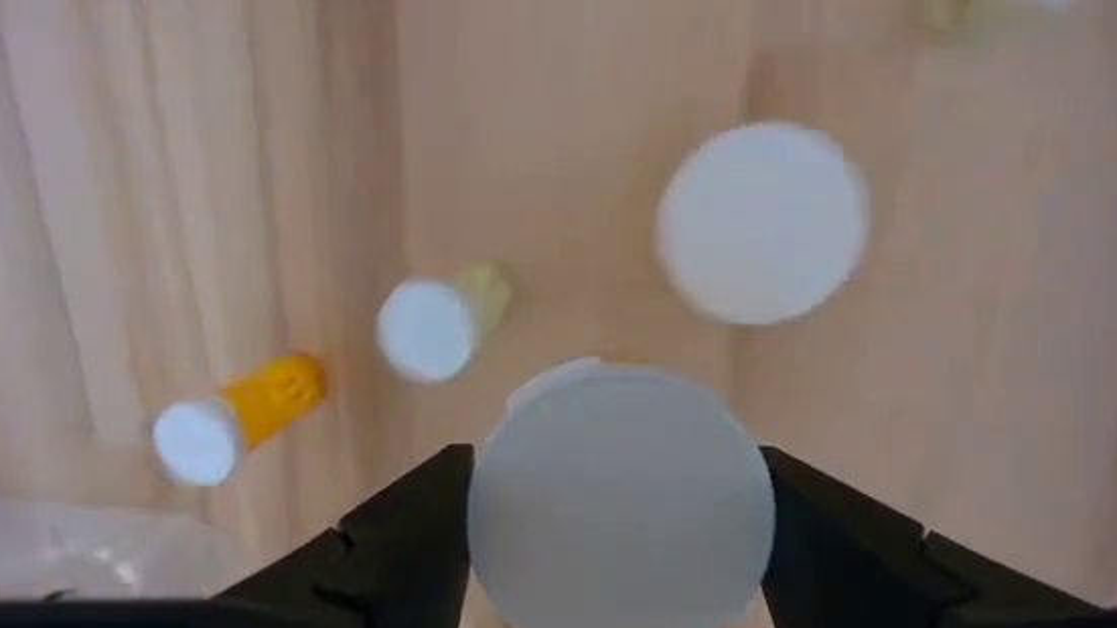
The wide white cap at [426, 333] has a width of 2.6 cm.
The photo places the wide white cap at [426, 333] at a depth of 16.9 cm.
